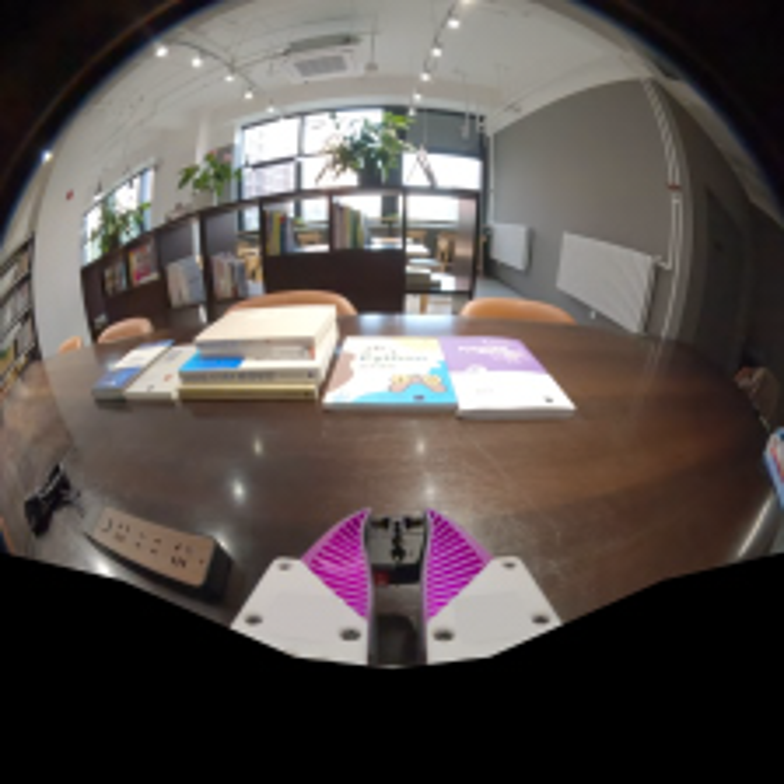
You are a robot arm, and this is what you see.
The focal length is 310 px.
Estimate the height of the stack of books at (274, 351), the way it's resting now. 91 mm
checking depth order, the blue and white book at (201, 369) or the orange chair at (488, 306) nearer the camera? The blue and white book
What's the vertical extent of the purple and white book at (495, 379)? 19 mm
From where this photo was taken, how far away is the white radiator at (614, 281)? 2124 mm
